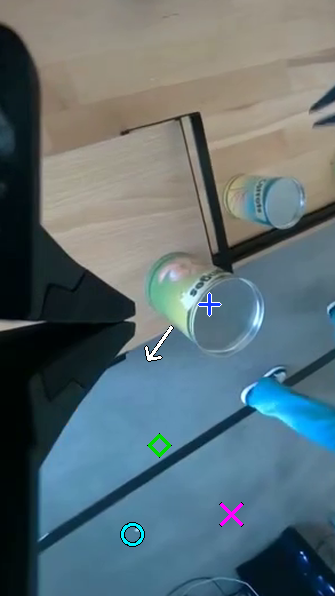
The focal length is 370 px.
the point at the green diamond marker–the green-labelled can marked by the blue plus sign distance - 162 cm
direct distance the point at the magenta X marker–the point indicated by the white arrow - 122 cm
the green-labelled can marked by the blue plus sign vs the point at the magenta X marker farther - The point at the magenta X marker
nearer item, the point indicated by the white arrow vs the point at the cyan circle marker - The point indicated by the white arrow
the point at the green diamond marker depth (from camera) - 176 cm
